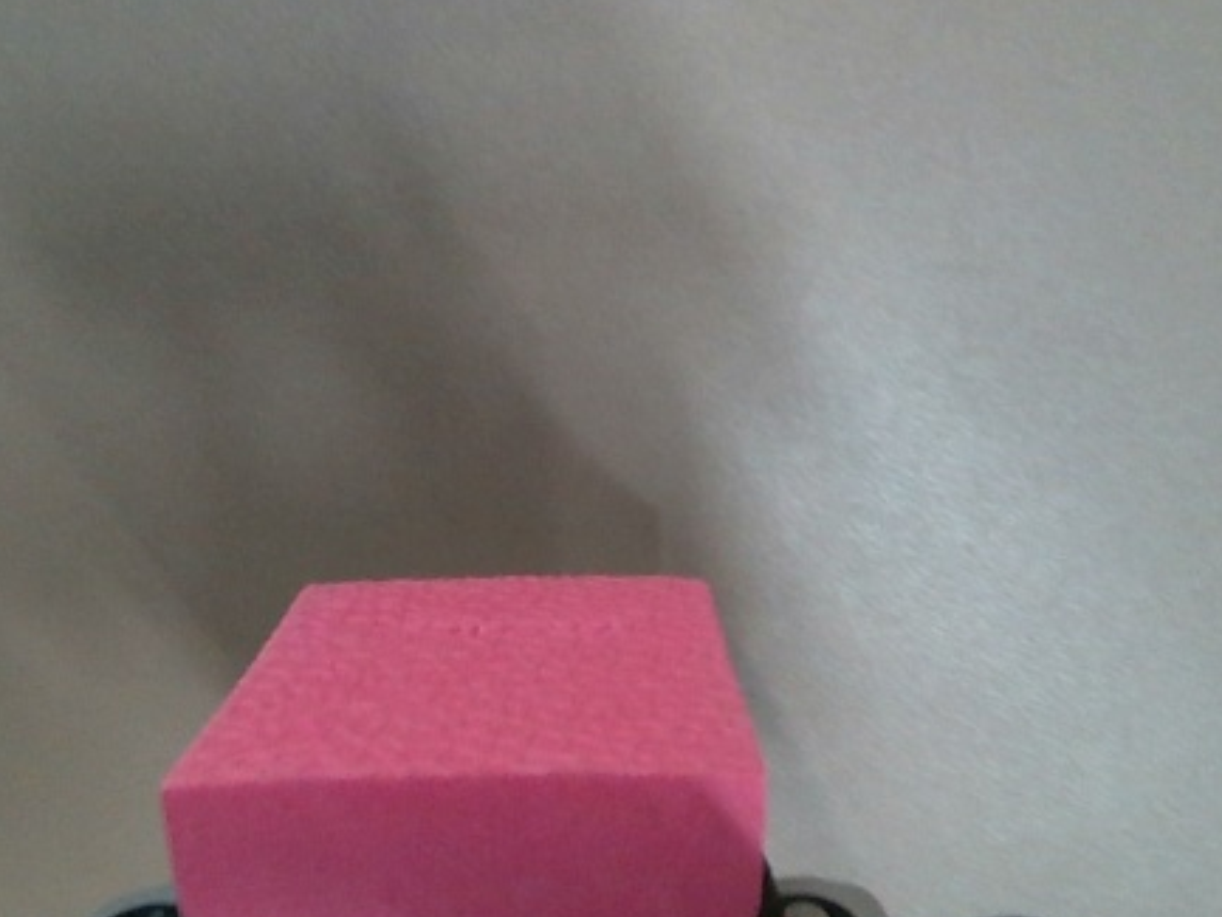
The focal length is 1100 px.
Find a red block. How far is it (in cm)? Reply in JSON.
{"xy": [467, 819], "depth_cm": 10.5}
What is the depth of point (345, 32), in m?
0.183
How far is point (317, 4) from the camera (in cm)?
18.3
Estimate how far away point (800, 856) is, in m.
0.194
